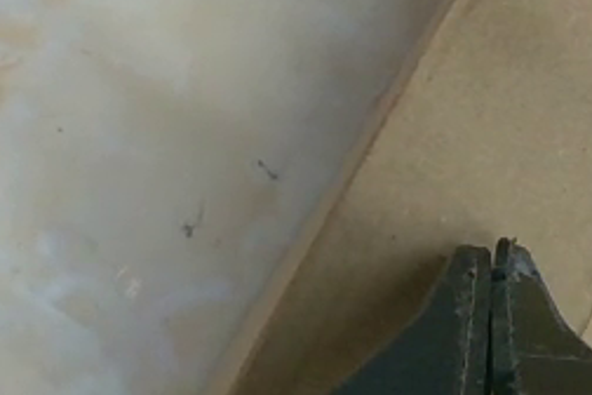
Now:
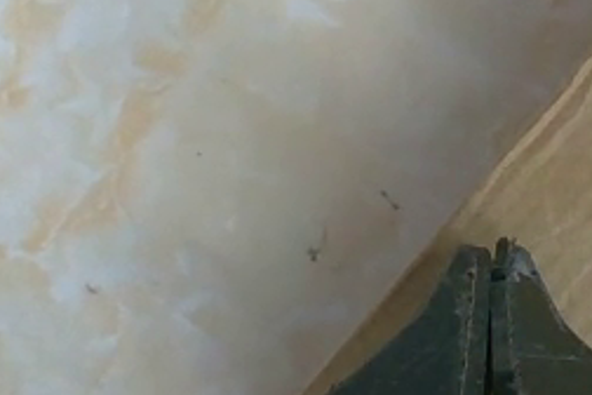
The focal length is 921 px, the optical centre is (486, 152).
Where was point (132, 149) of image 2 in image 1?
out of view
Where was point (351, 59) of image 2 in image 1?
[220, 27]
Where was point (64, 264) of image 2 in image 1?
out of view
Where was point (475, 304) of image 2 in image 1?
on the gripper
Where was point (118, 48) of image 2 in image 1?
out of view
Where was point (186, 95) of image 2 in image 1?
[43, 68]
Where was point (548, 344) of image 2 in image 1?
on the gripper
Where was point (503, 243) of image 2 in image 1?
on the gripper
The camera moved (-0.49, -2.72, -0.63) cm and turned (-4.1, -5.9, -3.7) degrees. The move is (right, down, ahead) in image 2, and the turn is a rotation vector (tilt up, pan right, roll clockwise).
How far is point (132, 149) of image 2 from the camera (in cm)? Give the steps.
Match in image 1: out of view, so can't triangulate
Depth by eye ~ 22.6 cm
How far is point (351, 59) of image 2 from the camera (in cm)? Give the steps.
Match in image 1: (220, 27)
Lens distortion: small
Corrected for the turn = (220, 27) rotated by (4.1, 5.9, 3.7) degrees = (328, -51)
Disparity in y = -51 - 59 = -110 px
Pixels from centre = -51 - 152 = -203 px
Depth = (focal length * move down - pixels from centre * move ahead) / disparity = (921 * (-2.72) - (-203) * (-0.63)) / (-110) = (-2505.12 - 127.89) / (-110) = -2633.01 / (-110) = 23.9 cm
